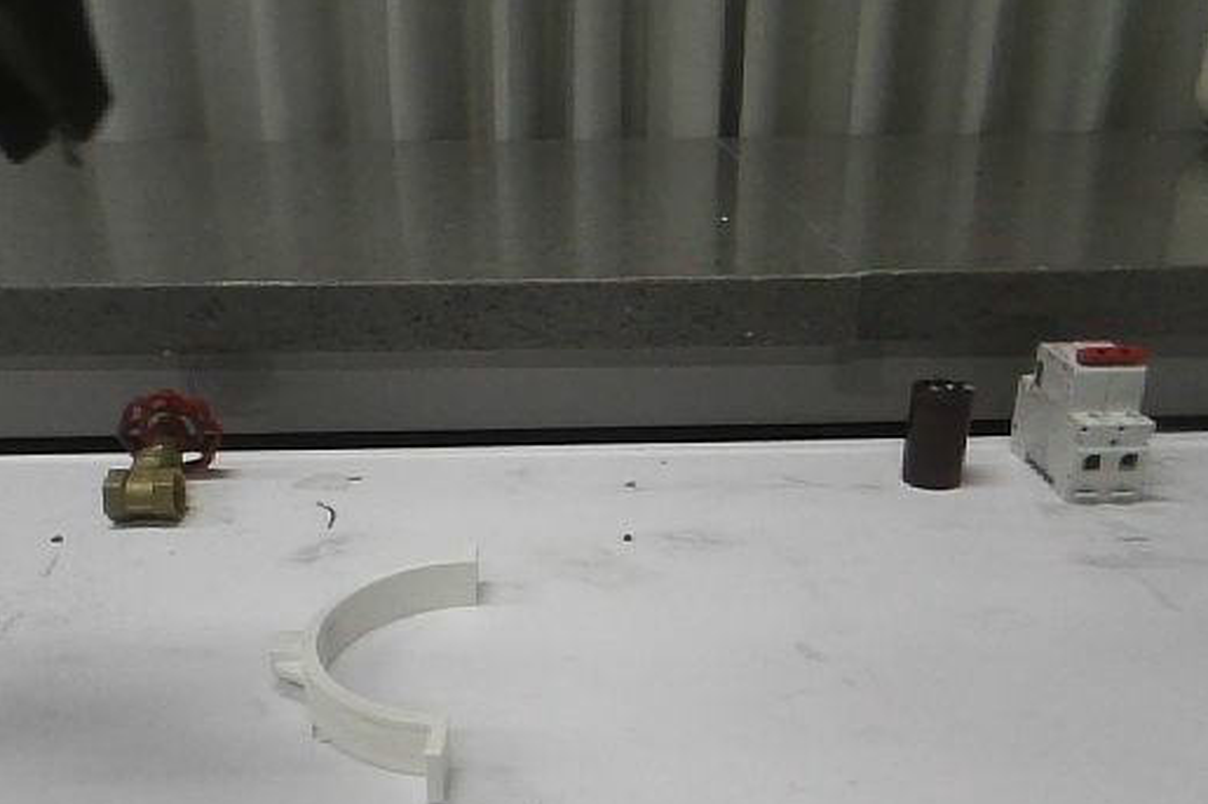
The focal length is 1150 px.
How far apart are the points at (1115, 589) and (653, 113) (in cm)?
89.9
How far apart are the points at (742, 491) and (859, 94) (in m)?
0.774
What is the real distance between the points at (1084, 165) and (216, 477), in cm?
102.5
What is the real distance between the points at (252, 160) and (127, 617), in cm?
93.2
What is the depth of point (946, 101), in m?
1.248
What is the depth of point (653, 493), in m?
0.600
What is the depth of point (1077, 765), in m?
0.384
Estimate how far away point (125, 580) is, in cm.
51.7
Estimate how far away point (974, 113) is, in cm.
121.2
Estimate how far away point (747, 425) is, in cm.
66.5
